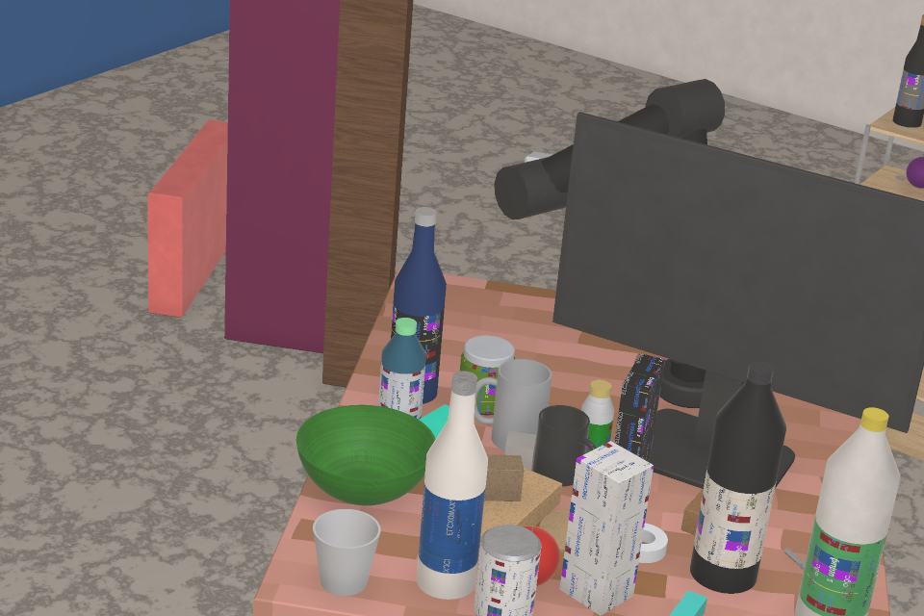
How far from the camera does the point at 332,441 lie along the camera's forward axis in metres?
2.384

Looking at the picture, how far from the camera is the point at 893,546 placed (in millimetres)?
3452

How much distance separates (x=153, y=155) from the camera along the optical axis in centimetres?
490.2

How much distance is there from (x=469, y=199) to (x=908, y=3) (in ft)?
5.148

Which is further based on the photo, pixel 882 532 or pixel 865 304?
pixel 865 304

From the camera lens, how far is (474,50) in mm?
5925

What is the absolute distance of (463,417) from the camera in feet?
6.707

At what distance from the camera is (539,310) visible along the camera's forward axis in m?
2.855

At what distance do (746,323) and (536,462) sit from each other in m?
0.351

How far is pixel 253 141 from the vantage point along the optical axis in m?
3.742

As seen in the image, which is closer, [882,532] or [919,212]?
[882,532]

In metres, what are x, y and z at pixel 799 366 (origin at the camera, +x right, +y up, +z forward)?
(0.466, -0.080, 2.354)

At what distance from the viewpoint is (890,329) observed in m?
2.268

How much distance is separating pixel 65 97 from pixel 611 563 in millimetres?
3566

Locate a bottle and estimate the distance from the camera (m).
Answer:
[851,524], 2.038 m

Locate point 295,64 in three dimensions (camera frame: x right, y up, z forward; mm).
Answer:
(-357, 521, 3645)

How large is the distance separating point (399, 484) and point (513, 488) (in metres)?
0.153

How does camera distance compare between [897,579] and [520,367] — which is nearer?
[520,367]
